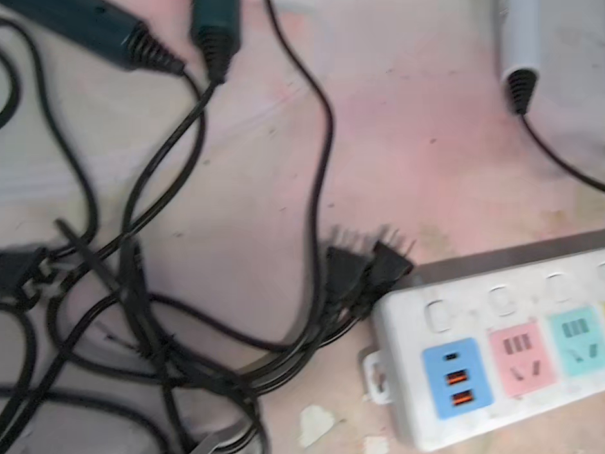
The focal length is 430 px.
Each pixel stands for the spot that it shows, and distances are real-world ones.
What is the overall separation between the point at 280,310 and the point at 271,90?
0.142 meters

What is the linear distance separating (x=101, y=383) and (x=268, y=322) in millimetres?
82

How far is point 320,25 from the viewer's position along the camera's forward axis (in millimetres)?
330

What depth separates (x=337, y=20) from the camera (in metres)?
0.333

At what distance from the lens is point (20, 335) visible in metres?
0.241

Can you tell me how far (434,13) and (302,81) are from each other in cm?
13.6

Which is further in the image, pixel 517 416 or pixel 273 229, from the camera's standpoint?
pixel 273 229

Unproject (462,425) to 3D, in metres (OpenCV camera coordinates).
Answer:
(0.082, 0.095, 0.209)

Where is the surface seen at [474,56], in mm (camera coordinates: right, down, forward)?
(142, -131, 334)

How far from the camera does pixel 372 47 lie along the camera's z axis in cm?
32.8

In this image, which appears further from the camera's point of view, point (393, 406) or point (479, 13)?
point (479, 13)

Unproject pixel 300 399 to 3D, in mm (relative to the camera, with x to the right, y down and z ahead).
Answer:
(2, 87, 238)

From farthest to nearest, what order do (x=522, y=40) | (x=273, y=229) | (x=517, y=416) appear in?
(x=522, y=40), (x=273, y=229), (x=517, y=416)

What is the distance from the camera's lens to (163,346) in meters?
0.230

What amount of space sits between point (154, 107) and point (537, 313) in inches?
10.35

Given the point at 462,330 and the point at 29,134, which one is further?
the point at 29,134

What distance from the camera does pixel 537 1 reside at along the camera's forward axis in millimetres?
338

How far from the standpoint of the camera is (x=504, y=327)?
229 mm

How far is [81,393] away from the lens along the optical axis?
0.234 meters

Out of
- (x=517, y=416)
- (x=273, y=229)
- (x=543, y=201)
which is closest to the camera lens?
(x=517, y=416)

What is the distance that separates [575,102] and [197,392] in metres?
0.346

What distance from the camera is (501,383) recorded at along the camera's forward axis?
21.7cm

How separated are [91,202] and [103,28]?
3.77 inches
